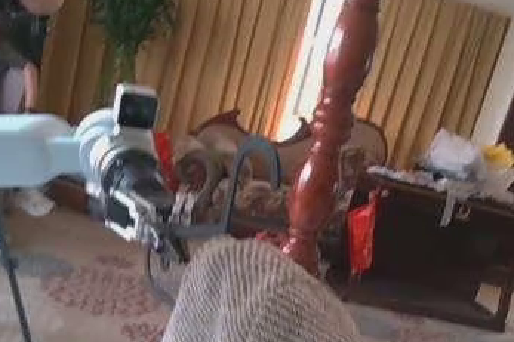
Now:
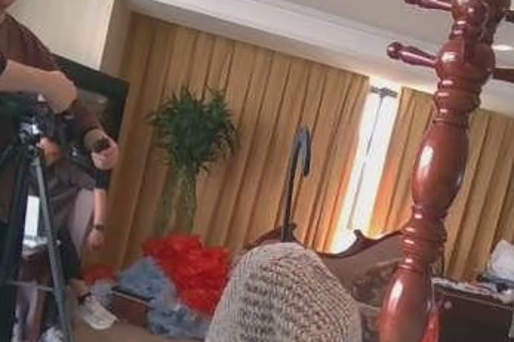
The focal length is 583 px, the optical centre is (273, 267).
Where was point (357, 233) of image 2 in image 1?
[302, 120]
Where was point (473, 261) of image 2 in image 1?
[415, 150]
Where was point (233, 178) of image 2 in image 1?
[174, 59]
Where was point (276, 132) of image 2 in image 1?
[219, 10]
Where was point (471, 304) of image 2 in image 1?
[407, 192]
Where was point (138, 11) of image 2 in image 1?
out of view
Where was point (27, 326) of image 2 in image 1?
out of view
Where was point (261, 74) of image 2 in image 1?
out of view
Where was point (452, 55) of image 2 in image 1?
out of view
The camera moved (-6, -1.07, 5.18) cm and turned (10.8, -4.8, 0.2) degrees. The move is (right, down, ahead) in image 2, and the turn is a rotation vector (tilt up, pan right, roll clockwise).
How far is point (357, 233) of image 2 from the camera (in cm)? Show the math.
Match in image 1: (302, 120)
Lens distortion: small
With the camera's turn undone = (302, 120) rotated by (-10.8, 4.8, -0.2) degrees = (350, 232)
Parallax in x = 350 - 357 = -7 px, too small to triangulate
Depth by eye ≈ 515.5 cm
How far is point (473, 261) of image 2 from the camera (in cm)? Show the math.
Match in image 1: (415, 150)
Lens distortion: small
With the camera's turn undone = (415, 150) rotated by (-10.8, 4.8, -0.2) degrees = (464, 259)
Parallax in x = 464 - 473 = -9 px, too small to triangulate
Depth by eye ≈ 558.4 cm
